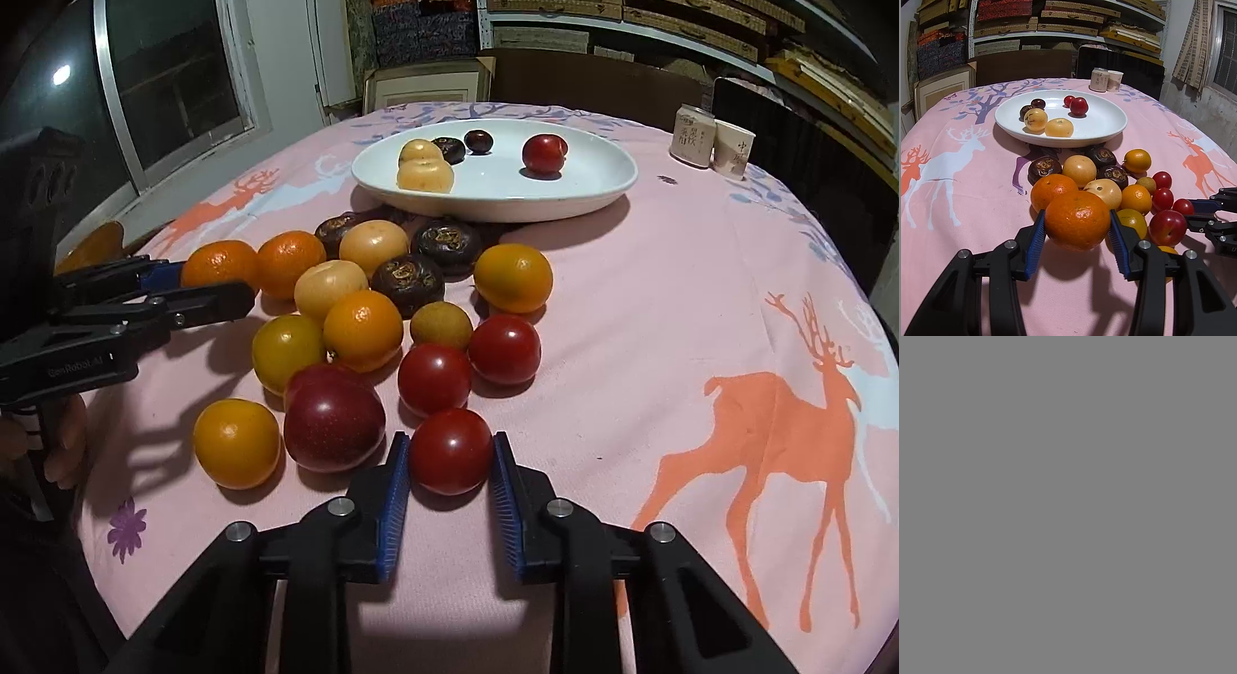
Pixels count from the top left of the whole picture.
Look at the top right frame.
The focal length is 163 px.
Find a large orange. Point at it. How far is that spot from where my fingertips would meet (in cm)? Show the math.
Where the fingertips would meet: pixel (1076, 215), depth ≈ 13.1 cm
Large orange: pixel (1077, 220), depth ≈ 9.3 cm
Ahead = object depth - fingertip depth = 9.3 - 13.1 = -3.8 cm
Right of the fingertips ≈ 0.1 cm
Down from the fingertips ≈ -0.7 cm
Distance = √(ahead² + right² + down²) = √((-3.8)² + 0.1² + (-0.7)²) = 3.9 cm
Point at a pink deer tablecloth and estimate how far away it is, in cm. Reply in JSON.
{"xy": [948, 198], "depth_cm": 14.2}
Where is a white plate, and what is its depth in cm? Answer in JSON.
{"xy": [1105, 127], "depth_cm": 30.9}
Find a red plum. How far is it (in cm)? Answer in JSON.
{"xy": [1167, 228], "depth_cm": 13.0}
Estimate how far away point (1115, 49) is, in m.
1.242
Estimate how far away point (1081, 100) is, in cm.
31.2
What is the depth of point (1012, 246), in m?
0.072
